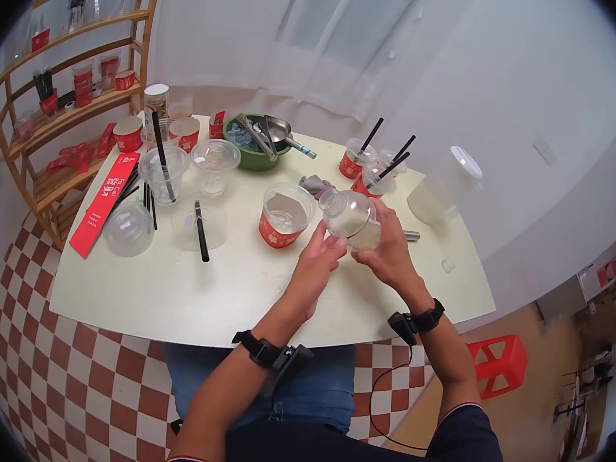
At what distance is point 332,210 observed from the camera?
0.36 meters

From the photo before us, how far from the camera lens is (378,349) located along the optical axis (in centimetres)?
121.3

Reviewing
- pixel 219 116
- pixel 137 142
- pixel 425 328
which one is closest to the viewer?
pixel 425 328

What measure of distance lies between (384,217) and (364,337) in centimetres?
23.2

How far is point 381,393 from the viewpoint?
1052mm

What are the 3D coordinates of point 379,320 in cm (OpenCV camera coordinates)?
(14.6, 18.3, 44.7)

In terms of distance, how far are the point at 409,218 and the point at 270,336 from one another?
1.936ft

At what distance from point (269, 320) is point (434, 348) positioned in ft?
0.96

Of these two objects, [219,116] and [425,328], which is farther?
[219,116]

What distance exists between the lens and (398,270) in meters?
0.37

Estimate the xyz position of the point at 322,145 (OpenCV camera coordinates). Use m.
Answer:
(0.045, -0.263, 0.701)

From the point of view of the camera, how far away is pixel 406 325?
36.6 cm

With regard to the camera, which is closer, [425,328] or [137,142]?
[425,328]

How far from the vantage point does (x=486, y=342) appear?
1235 mm

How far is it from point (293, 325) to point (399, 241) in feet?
0.70

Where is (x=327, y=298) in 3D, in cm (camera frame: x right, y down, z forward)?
(3.5, 12.4, 42.3)

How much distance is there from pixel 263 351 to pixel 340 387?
0.37 metres

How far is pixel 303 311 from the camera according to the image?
304 mm

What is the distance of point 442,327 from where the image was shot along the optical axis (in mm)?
344

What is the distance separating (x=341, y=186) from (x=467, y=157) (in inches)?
15.28

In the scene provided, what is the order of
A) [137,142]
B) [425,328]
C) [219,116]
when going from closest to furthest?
1. [425,328]
2. [137,142]
3. [219,116]

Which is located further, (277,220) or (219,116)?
(219,116)

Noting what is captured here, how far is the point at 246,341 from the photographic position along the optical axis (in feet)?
0.95
